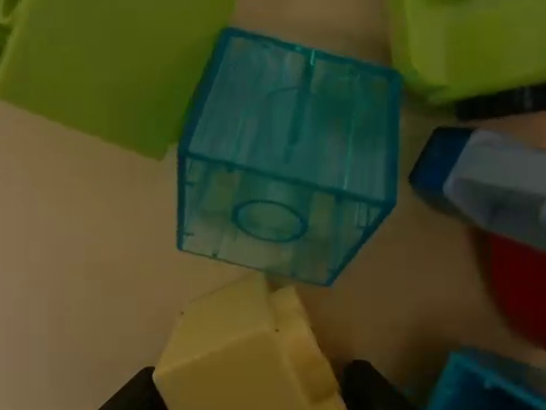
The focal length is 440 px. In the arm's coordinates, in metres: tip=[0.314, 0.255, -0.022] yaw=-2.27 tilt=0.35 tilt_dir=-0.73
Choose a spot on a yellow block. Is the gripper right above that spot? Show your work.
Yellow block: pixel (251, 407)
Where the gripper would land: (256, 389)
Error right in the image ≈ -0.002 m
Error up in the image ≈ 0.012 m, after correcting for the viewing angle (in raw pixels, the point is below the landing spot)
Image right, in the arm's axes = (cos(yaw), sin(yaw)) = (cos(-2.27), sin(-2.27)) = (-0.644, -0.765)
Image up, in the arm's axes = (-sin(yaw), cos(yaw)) = (0.765, -0.644)
Move = error right · image right + error up · image up = -0.002 · (-0.644, -0.765) + 0.012 · (0.765, -0.644) = (0.010, -0.006) m
Target = tip + move = (0.314, 0.255) + (0.010, -0.006) = (0.324, 0.249) m
Length of the move = √(0.010² + (-0.006)²) = 0.012 m
Lined up (within 0.02 m)? 0.012 < 0.02, so yes
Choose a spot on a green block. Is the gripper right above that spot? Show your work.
Green block: pixel (111, 51)
Where the gripper would land: (256, 389)
Error right in the image ≈ -0.023 m
Error up in the image ≈ 0.064 m
Image right, in the arm's axes = (cos(yaw), sin(yaw)) = (cos(-2.27), sin(-2.27)) = (-0.644, -0.765)
Image up, in the arm's axes = (-sin(yaw), cos(yaw)) = (0.765, -0.644)
Move = error right · image right + error up · image up = -0.023 · (-0.644, -0.765) + 0.064 · (0.765, -0.644) = (0.064, -0.024) m
Target = tip + move = (0.314, 0.255) + (0.064, -0.024) = (0.378, 0.231) m
Length of the move = √(0.064² + (-0.024)²) = 0.068 m
Lined up (within 0.02 m)? 0.068 ≥ 0.02, so no
